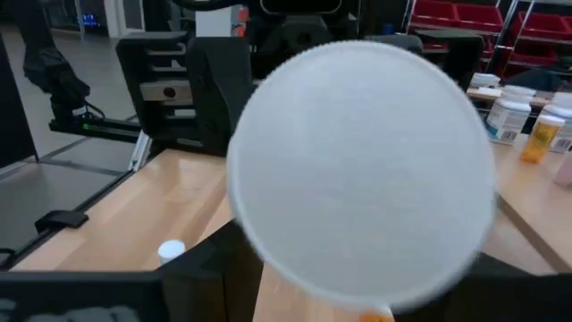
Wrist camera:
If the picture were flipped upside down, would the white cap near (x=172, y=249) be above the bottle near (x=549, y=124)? yes
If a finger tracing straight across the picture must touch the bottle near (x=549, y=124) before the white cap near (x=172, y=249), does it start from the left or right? right
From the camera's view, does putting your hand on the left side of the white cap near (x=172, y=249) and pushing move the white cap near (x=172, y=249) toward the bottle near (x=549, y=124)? yes
